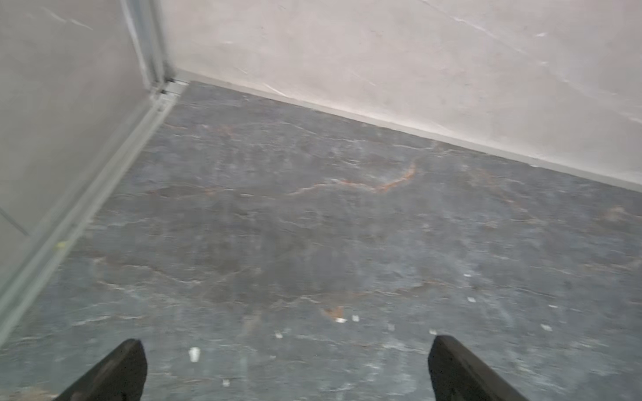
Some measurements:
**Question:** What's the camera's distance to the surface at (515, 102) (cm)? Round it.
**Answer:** It's about 45 cm away.

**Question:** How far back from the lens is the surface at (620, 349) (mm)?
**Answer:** Approximately 322 mm.

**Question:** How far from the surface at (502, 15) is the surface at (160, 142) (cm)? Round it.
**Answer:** I get 45 cm.

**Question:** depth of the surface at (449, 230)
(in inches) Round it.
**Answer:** 14 in, roughly.

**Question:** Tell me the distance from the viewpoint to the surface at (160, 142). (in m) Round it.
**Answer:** 0.35 m from the camera.

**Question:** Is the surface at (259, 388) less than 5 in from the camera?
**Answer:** No.

